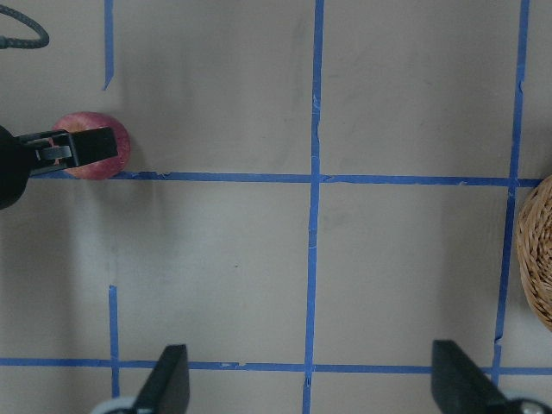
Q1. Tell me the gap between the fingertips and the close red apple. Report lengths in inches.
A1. 14.8 inches

